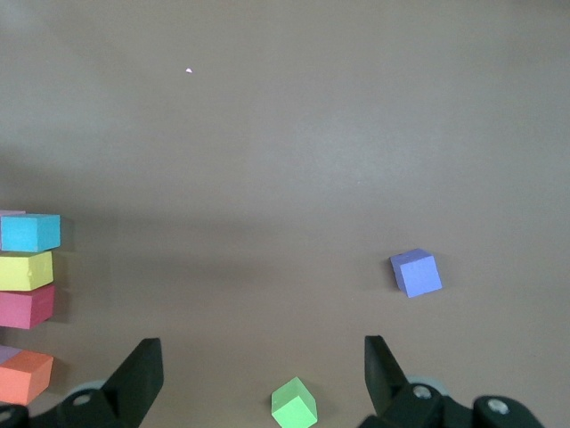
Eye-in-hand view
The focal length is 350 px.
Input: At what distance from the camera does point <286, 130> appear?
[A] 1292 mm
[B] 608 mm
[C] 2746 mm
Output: B
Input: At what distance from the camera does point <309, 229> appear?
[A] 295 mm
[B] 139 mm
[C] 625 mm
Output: C
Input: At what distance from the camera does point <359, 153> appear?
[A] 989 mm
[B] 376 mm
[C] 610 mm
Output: C
